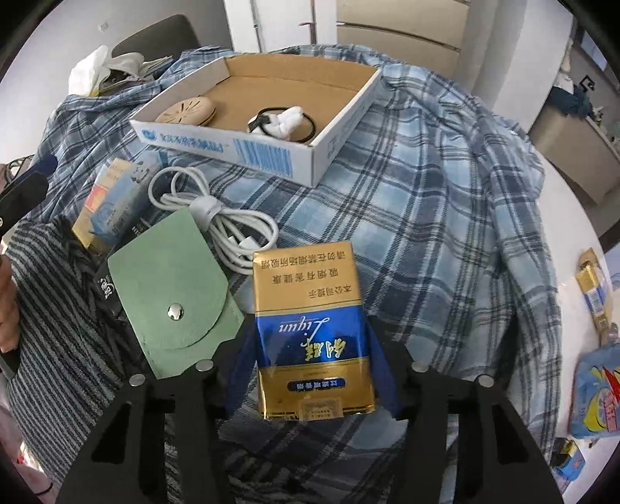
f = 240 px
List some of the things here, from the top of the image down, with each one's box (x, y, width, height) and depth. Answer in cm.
- blue plaid cloth: [30, 46, 531, 457], 16.0 cm
- white cardboard box: [130, 58, 251, 129], 15.2 cm
- beige round object: [156, 97, 60, 29], 20.9 cm
- black hair tie: [248, 107, 68, 36], 17.7 cm
- blue plastic package: [90, 151, 78, 96], 13.5 cm
- white coiled cable: [148, 167, 131, 108], 14.4 cm
- green leather pouch: [108, 209, 135, 169], 12.2 cm

